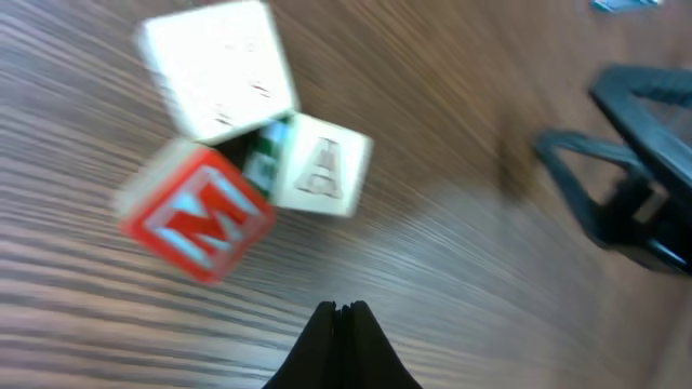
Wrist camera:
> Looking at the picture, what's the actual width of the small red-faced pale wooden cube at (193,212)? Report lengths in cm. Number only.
4.1
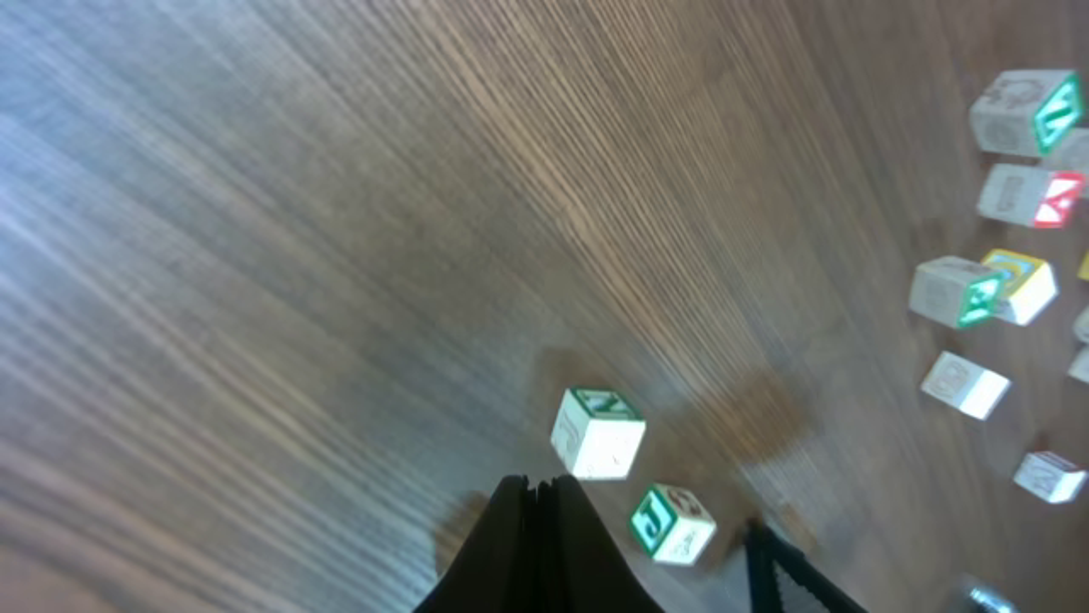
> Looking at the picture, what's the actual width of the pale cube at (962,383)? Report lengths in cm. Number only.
2.9
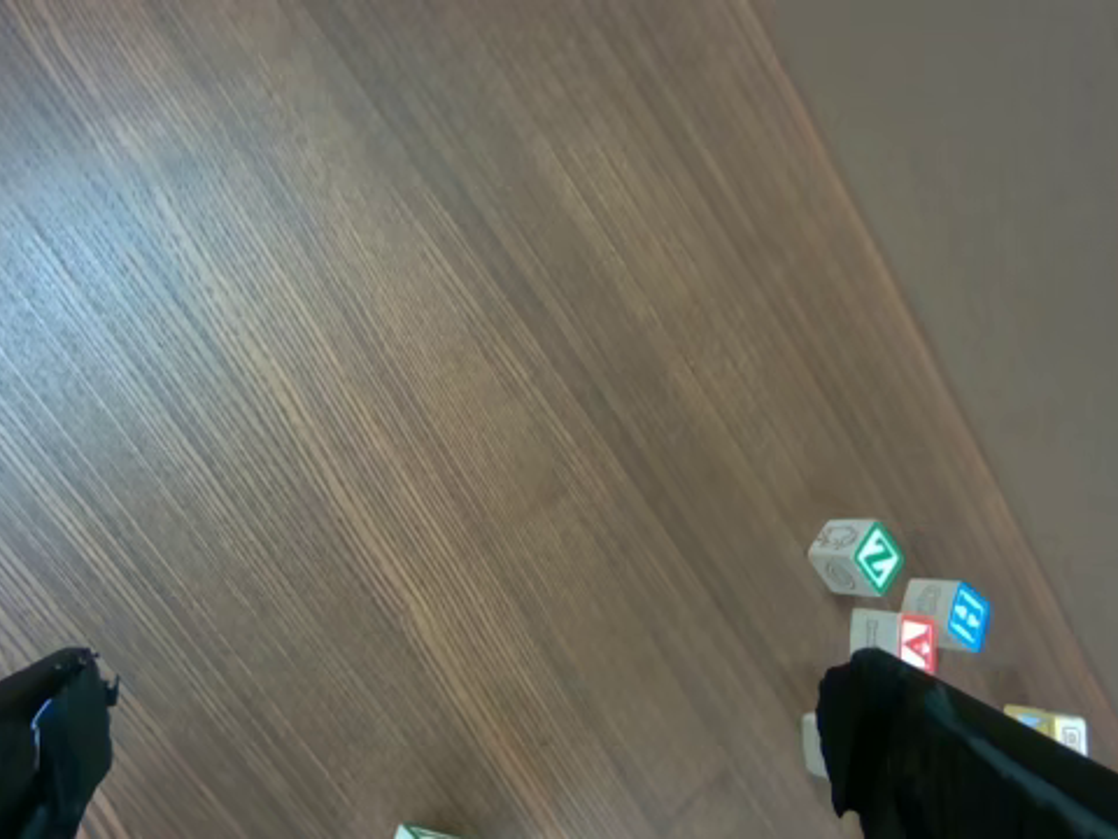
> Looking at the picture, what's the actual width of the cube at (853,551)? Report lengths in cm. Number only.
4.6
